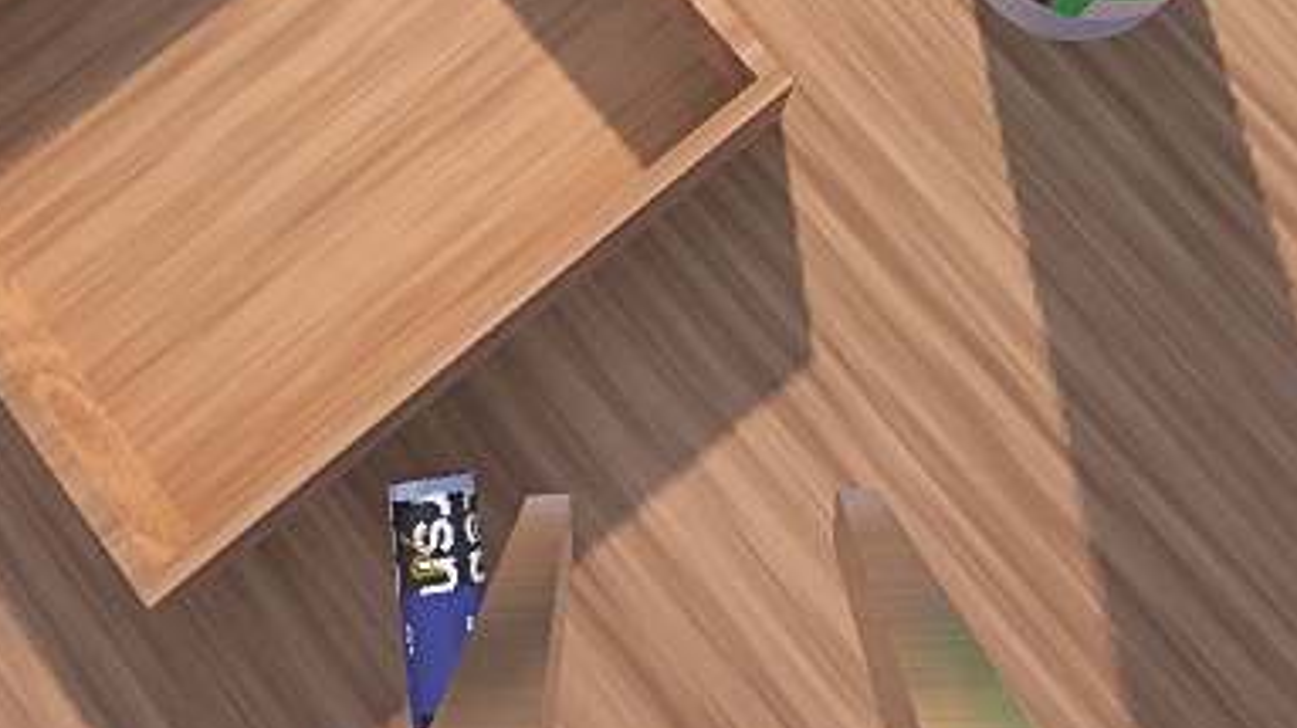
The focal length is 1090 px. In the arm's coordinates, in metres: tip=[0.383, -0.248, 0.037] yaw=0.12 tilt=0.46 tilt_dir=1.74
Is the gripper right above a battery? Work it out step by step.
Battery: pixel (435, 580)
Where the gripper would land: (687, 460)
Offset right in the image ≈ -0.052 m
Offset up in the image ≈ -0.023 m
Image right, in the arm's axes = (cos(yaw), sin(yaw)) = (cos(0.12), sin(0.12)) = (0.993, 0.120)
Image up, in the arm's axes = (-sin(yaw), cos(yaw)) = (-0.120, 0.993)
Move = offset right × image right + offset up × image up = -0.052 × (0.993, 0.120) + (-0.023) × (-0.120, 0.993) = (-0.049, -0.029) m
Target = tip + move = (0.383, -0.248) + (-0.049, -0.029) = (0.334, -0.277) m
Distance to move = √((-0.049)² + (-0.029)²) = 0.057 m
Lined up (within 0.02 m)? 0.057 ≥ 0.02, so no
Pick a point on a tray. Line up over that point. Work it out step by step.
Tray: pixel (272, 99)
Where the gripper would land: (687, 460)
Offset right in the image ≈ -0.097 m
Offset up in the image ≈ 0.085 m
Image right, in the arm's axes = (cos(yaw), sin(yaw)) = (cos(0.12), sin(0.12)) = (0.993, 0.120)
Image up, in the arm's axes = (-sin(yaw), cos(yaw)) = (-0.120, 0.993)
Move = offset right × image right + offset up × image up = -0.097 × (0.993, 0.120) + 0.085 × (-0.120, 0.993) = (-0.107, 0.073) m
Target = tip + move = (0.383, -0.248) + (-0.107, 0.073) = (0.276, -0.175) m
Distance to move = √((-0.107)² + 0.073²) = 0.130 m
Lined up before the move (within 0.02 m)? 0.130 ≥ 0.02, so no
